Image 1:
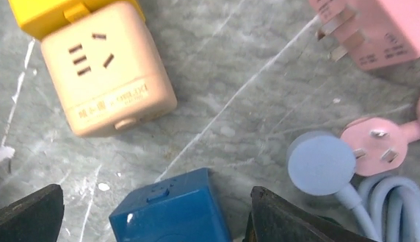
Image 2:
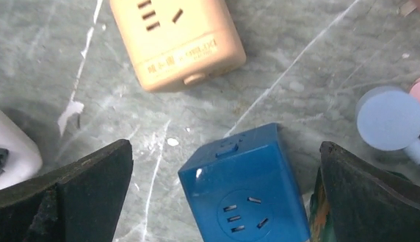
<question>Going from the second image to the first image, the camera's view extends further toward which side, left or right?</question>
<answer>right</answer>
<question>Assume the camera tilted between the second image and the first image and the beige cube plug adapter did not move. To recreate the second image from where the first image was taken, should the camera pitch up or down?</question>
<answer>down</answer>
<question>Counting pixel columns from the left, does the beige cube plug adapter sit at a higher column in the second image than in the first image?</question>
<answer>yes</answer>
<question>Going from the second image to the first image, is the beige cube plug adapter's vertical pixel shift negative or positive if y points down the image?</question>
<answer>positive</answer>
